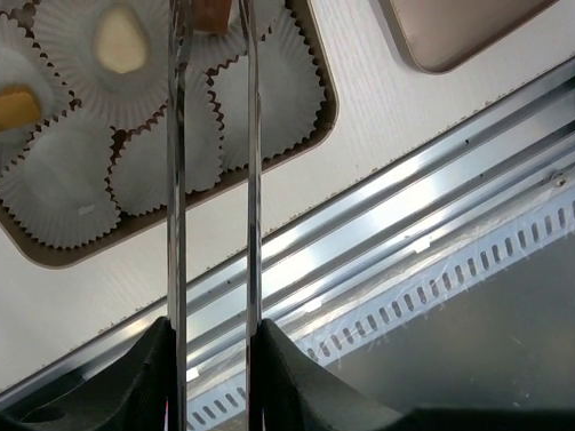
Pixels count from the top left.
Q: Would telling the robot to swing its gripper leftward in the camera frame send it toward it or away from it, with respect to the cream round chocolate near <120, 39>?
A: toward it
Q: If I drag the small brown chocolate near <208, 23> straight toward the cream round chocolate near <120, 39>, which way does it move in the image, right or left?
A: left
